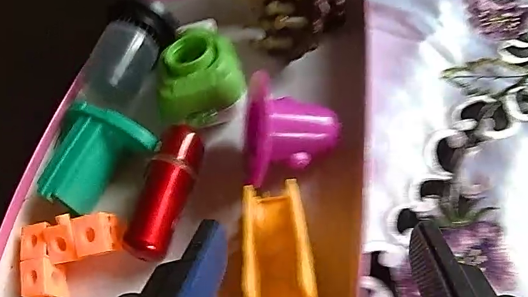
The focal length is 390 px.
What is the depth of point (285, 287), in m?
0.150
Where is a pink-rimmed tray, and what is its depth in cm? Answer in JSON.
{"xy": [1, 253], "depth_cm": 15.4}
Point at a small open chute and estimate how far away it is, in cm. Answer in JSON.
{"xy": [279, 266], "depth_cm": 15.5}
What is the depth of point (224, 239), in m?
0.115
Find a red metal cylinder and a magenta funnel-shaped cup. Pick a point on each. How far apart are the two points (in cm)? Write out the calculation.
Red metal cylinder: pixel (164, 195), depth ~ 17.8 cm
Magenta funnel-shaped cup: pixel (288, 131), depth ~ 17.9 cm
Difference in the image plane ~ 6.9 cm
Depth difference = 17.9 - 17.8 = 0.1 cm
Total distance = sqrt(difference in the image plane**2 + depth difference**2) = sqrt(6.9**2 + 0.1**2) = 6.9 cm
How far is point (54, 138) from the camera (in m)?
0.206
